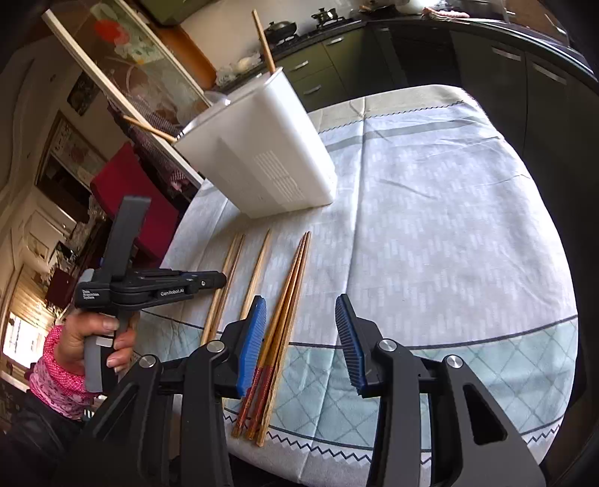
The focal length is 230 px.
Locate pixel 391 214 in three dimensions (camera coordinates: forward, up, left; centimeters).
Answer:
(21.9, 3.3, -9.5)

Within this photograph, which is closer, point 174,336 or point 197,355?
point 197,355

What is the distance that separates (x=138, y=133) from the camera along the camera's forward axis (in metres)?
0.88

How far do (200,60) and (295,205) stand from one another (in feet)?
6.90

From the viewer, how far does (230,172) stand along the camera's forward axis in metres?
0.24

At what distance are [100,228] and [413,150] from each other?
1865 millimetres

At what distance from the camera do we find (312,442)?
137 millimetres

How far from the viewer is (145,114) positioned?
0.73 metres

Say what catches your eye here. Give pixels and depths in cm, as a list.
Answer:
- white slotted holder [262,150]: 21.0 cm

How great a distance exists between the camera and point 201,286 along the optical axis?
9.71 inches

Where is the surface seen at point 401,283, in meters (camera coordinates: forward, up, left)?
(0.179, -0.030, -0.088)

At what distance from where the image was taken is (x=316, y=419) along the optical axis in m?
0.15

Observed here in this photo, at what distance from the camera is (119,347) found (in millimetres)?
163

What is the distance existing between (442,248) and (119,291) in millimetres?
280

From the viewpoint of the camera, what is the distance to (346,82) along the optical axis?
4.531ft

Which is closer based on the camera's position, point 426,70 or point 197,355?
point 197,355

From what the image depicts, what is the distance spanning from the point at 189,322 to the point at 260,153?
0.771 feet

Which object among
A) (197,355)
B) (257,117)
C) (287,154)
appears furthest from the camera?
(287,154)
